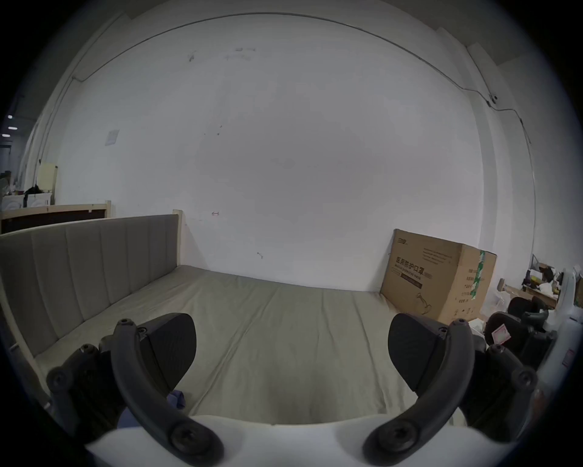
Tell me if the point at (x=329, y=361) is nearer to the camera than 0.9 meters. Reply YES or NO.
YES
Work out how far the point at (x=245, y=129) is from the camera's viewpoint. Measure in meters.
0.992 meters
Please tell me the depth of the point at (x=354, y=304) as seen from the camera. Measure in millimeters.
932 millimeters
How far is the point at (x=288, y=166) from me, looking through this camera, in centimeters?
104.3 centimeters
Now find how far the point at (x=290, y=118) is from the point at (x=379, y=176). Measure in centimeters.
73.2 centimeters
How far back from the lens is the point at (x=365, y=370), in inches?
16.9 inches
